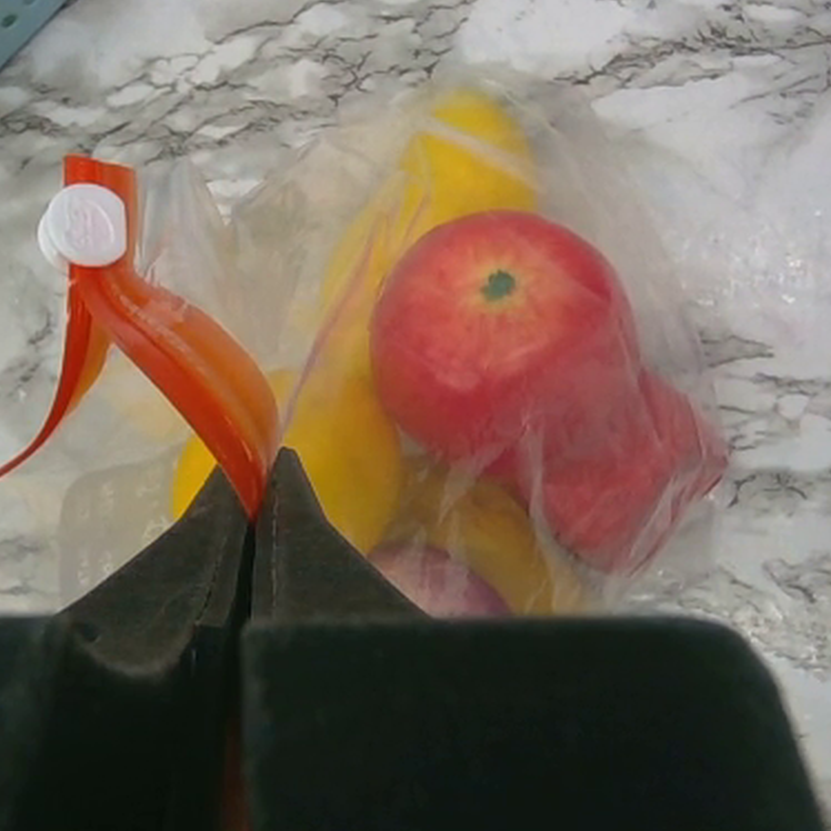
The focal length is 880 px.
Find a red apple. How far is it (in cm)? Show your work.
Location: (503, 325)
Edges: (482, 214), (518, 443)
Apparent size = √((518 - 482)² + (443 - 214)²) = 232 px
True size ≈ 7.0 cm
Distance = focal length × true size / apparent size = 880 × 7.0 / 232 = 26.6 cm
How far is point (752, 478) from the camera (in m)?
0.326
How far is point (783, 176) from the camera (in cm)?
32.3
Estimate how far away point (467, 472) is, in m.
0.263
